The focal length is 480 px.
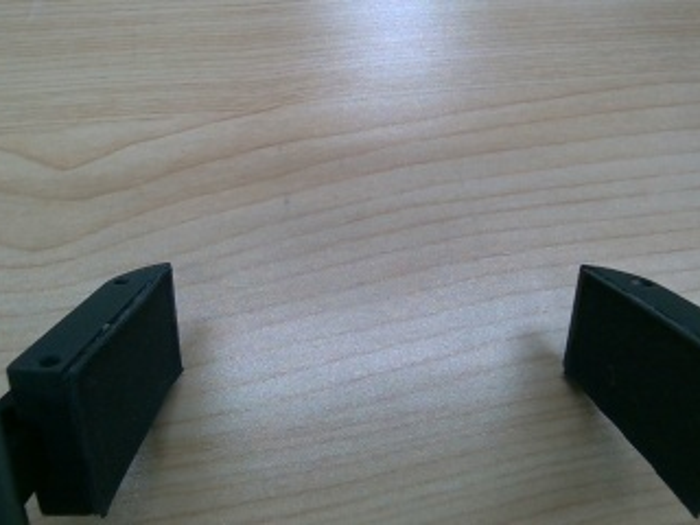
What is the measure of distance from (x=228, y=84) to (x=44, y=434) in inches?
4.29

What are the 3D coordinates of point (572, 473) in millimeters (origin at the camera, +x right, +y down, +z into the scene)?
(43, 41, 93)

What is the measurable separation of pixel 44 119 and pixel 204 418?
0.099 metres

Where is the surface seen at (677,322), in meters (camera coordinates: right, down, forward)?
(0.047, 0.009, 0.070)

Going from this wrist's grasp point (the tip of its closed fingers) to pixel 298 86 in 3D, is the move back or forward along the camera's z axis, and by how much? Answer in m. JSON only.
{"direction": "forward", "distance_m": 0.026}

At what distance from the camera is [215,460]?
9.2 cm

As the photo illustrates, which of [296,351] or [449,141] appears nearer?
[296,351]

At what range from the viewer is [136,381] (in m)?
0.074

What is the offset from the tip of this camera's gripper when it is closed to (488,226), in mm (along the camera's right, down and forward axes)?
(30, -17, 6)

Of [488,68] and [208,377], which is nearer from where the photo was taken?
[208,377]

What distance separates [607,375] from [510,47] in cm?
11.1

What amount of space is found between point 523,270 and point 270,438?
0.069m

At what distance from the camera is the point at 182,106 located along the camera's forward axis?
13.4cm

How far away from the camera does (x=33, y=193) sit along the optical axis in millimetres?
119

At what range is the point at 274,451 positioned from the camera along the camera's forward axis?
0.093m

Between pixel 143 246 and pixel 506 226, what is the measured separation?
9.0 centimetres

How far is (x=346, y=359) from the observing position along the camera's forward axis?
0.102m

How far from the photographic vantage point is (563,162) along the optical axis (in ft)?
0.427

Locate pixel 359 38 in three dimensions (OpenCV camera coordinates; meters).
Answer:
(0.003, -0.071, 0.150)

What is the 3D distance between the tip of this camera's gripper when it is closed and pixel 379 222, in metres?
0.019

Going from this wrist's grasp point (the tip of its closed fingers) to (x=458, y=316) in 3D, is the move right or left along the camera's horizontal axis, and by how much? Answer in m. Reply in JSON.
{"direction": "right", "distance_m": 0.019}

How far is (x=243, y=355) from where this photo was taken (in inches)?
4.01

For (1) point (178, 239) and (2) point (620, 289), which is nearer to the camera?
(2) point (620, 289)

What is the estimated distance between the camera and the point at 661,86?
0.475ft

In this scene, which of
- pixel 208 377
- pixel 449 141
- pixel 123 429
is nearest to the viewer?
pixel 123 429

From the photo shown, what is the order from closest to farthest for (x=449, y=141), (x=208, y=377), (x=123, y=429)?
(x=123, y=429) → (x=208, y=377) → (x=449, y=141)
